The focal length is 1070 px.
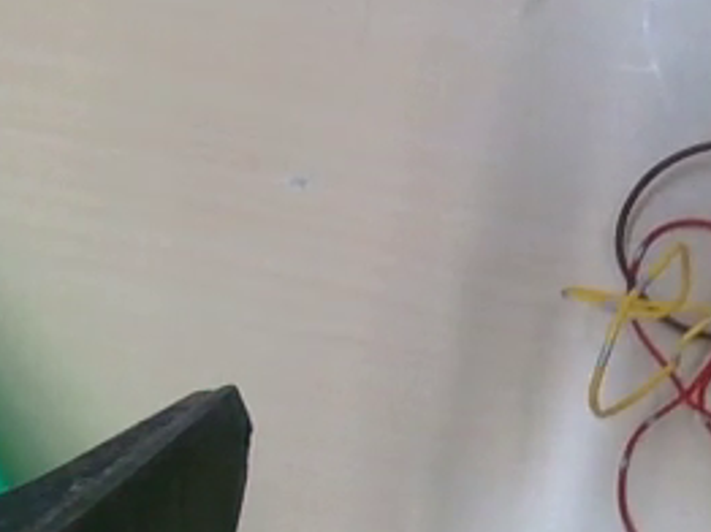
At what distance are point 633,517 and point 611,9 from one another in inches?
4.45

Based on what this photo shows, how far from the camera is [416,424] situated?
24.6 cm

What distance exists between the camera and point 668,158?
226 millimetres

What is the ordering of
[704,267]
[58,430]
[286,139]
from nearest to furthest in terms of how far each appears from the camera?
[704,267] < [286,139] < [58,430]

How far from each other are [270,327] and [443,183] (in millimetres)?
54

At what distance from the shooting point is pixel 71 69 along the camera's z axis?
27.6 cm

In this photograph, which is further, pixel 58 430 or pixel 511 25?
pixel 58 430

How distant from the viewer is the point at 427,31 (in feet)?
0.803

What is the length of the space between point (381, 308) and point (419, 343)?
0.48 inches

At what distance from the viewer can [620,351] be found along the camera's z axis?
0.755 feet

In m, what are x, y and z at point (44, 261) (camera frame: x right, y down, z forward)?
(-0.075, -0.001, 0.279)

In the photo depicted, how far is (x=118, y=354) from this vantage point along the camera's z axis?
272mm

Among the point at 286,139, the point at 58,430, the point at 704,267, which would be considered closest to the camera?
the point at 704,267

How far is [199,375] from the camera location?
0.870 ft

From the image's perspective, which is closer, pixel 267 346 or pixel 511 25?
pixel 511 25

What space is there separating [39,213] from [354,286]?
83 mm

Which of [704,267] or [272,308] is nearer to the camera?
[704,267]

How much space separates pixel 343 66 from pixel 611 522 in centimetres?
12.1

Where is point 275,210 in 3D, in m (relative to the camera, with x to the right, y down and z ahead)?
(-0.018, -0.013, 0.258)

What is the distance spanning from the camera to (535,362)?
0.237m

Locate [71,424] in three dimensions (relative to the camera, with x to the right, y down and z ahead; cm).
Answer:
(-6.8, 3.9, 27.7)

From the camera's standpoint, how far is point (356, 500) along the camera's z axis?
0.252m
